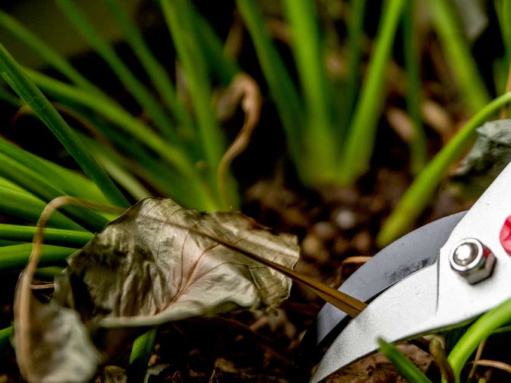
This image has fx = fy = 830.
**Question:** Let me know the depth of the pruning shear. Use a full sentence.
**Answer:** Measured from the camera, the pruning shear is 233 mm away.

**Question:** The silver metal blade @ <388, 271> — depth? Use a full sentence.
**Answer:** The silver metal blade @ <388, 271> has a depth from the camera of 256 mm.

